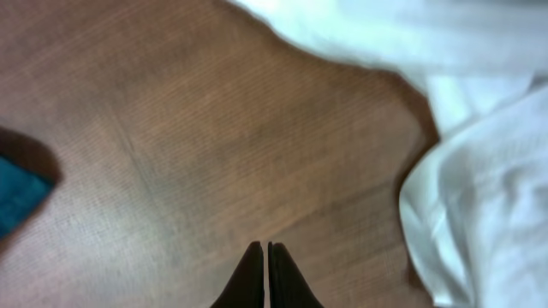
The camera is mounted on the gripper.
Give me the direct distance from the surface at (51, 270) to the surface at (224, 172).
[a] 11.0 cm
[b] 42.3 cm
[c] 21.6 cm
[d] 5.6 cm
[a] 11.0 cm
What depth does the camera see the surface at (51, 270) at?
[a] 29.8 cm
[b] 15.0 cm
[b] 15.0 cm
What's the as-the-crow-flies distance from the surface at (466, 73) to the surface at (175, 225)?
[a] 8.2 cm
[b] 2.5 cm
[c] 4.5 cm
[d] 14.9 cm
[d] 14.9 cm
distance camera the surface at (466, 73)
[a] 2.6 cm
[b] 5.4 cm
[c] 22.8 cm
[d] 11.1 cm
[d] 11.1 cm
the depth at the surface at (37, 121)?
[a] 15.2 cm
[b] 3.3 cm
[c] 7.1 cm
[d] 32.5 cm
[a] 15.2 cm
Tell me how far it is between the surface at (262, 227) and the surface at (37, 121).
[a] 6.5 cm
[b] 13.7 cm
[b] 13.7 cm
So is the surface at (154, 230) further from the camera than 35 cm, would you say?
[a] Yes
[b] No
[b] No
